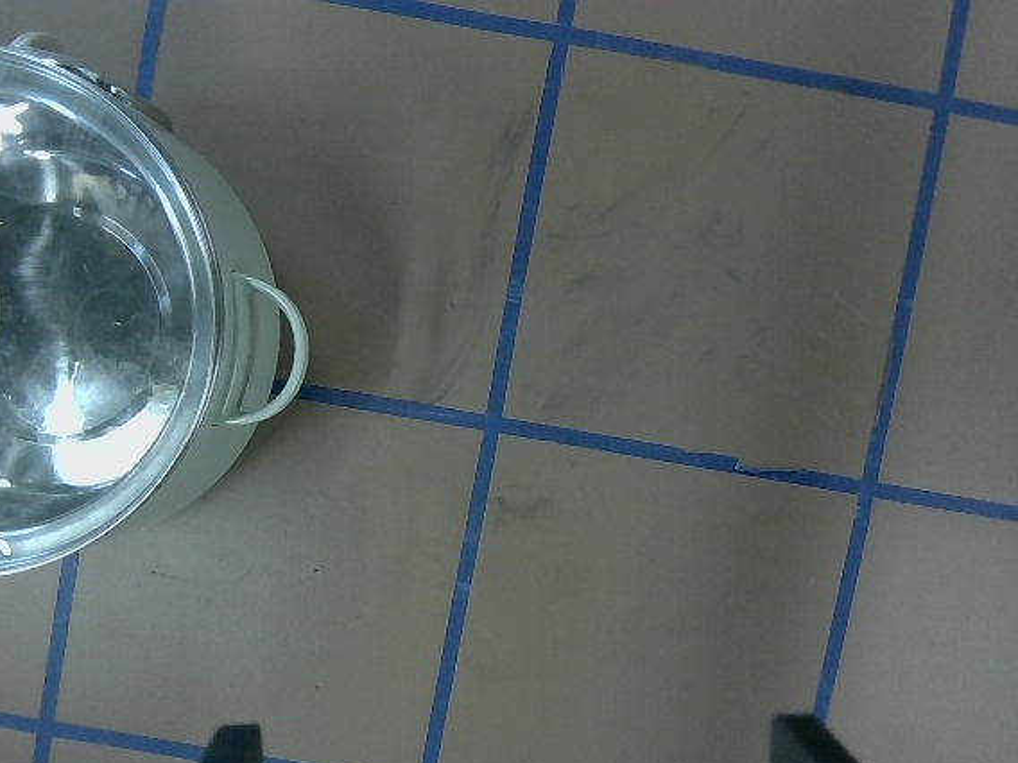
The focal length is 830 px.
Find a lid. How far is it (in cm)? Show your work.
Pixel: (69, 357)
Edge pixels: (43, 58), (43, 561)
Size in pixels = 561 - 58 = 503 px
Actual size: about 22.6 cm
Distance from the camera = focal length * actual size / size in pixels = 830 * 22.6 / 503 = 37.3 cm
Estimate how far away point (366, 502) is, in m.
0.512
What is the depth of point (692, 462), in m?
0.511
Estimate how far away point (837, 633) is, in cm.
51.7
